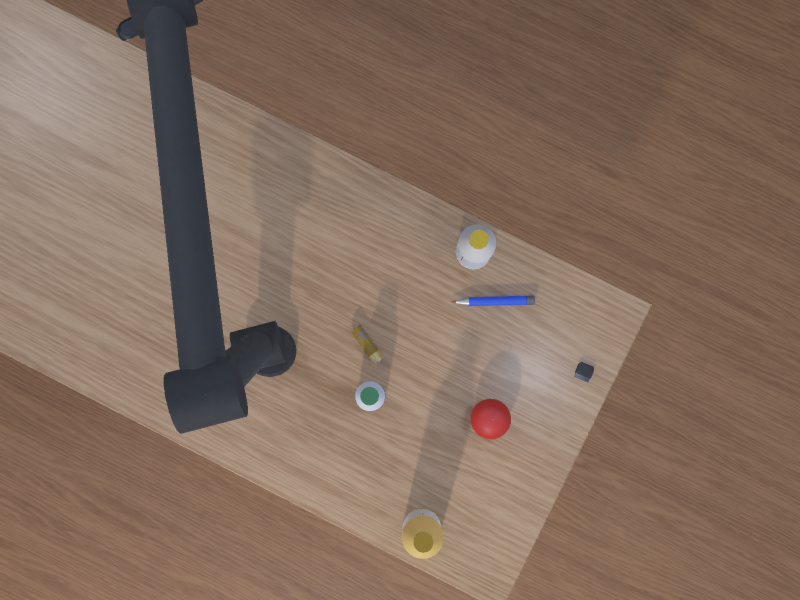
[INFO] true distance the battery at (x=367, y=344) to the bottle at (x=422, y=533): 1.1 feet.
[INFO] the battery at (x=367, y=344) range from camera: 6.0 feet.
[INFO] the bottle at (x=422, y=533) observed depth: 5.4 feet.
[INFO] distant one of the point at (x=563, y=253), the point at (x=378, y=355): The point at (x=563, y=253).
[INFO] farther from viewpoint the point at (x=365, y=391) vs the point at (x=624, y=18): The point at (x=624, y=18).
